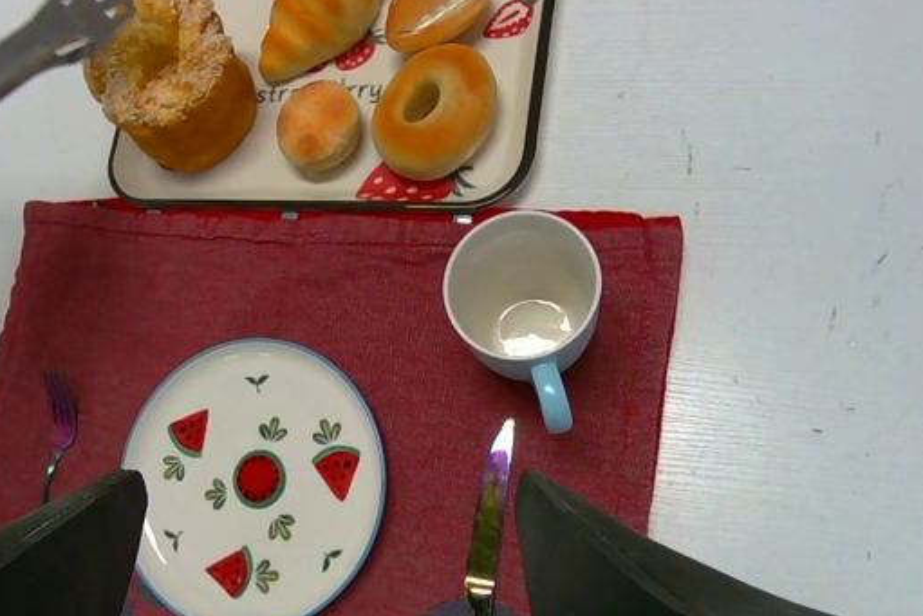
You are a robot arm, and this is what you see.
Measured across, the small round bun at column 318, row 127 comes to 2.6 inches.
